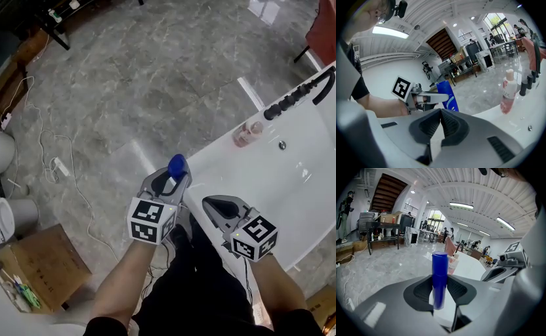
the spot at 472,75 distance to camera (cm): 196
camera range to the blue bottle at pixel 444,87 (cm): 19
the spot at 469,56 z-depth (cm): 209
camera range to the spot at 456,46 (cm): 269
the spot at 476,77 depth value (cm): 166
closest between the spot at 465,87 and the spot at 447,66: spot at 465,87
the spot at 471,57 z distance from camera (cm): 204
